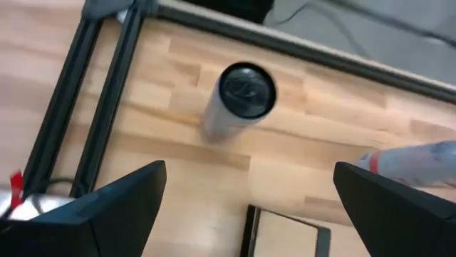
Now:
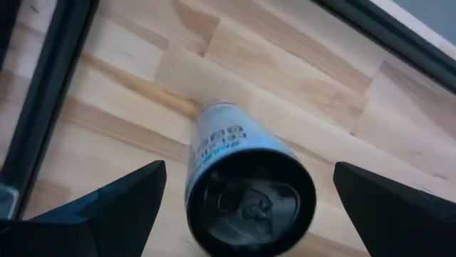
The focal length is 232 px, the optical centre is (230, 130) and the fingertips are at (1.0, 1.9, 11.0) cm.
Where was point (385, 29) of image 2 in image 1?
[297, 48]
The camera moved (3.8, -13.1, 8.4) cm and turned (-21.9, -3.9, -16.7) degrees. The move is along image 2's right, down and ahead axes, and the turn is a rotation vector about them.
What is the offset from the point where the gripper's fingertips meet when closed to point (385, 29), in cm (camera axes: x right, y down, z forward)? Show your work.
Same point in image 1: (297, 48)
Lens distortion: small
With the camera's turn undone = (297, 48) rotated by (21.9, 3.9, 16.7) degrees = (374, -42)
Disparity in y = -42 − 29 = -71 px
Pixels from centre = -42 − 130 = -172 px
Depth = (focal length × move down − pixels from centre × move ahead) ÷ disparity = (232 × (-13.1) − (-172) × 8.4) ÷ (-71) = (-3039.2 − (-1444.8)) ÷ (-71) = -1594.4 ÷ (-71) = 22.5 cm
Right of the camera ≈ 15.4 cm
Down from the camera ≈ -9.9 cm
Offset = (right, down, depth) − fingertips = (15.4, -9.9, 22.5) − (1.0, 1.9, 11.0) = (14.4, -11.8, 11.5) cm
Is that point where the fingertips would close? no
